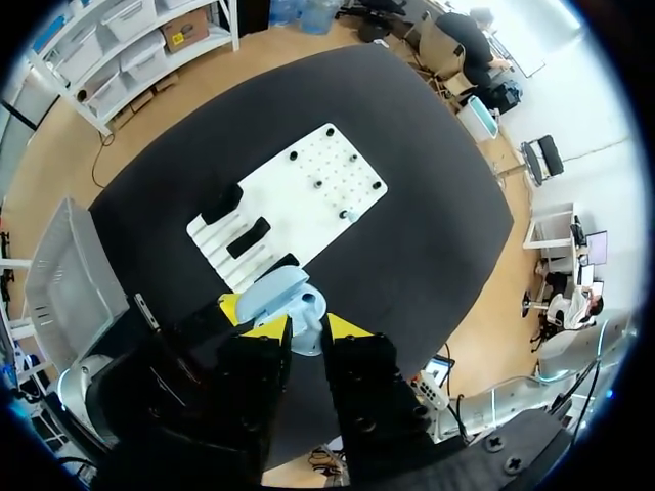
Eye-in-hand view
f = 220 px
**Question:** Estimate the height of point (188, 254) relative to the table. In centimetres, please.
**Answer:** It's 0.0cm up.

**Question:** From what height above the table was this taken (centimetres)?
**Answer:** The camera is at 32.0cm.

